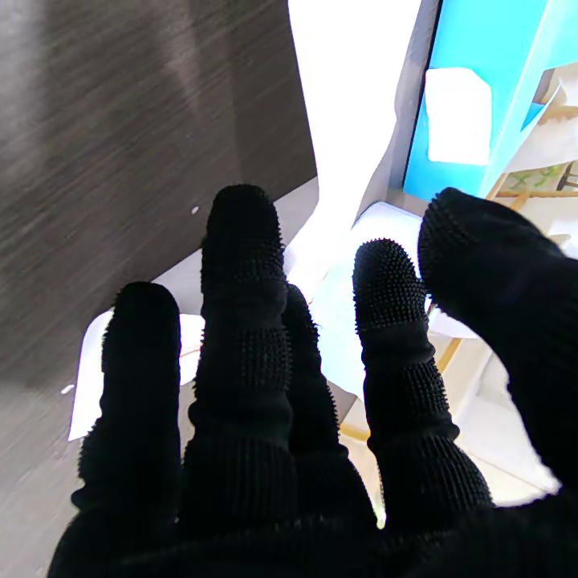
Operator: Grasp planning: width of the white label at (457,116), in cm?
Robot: 4.1
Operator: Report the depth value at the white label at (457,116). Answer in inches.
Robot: 11.1
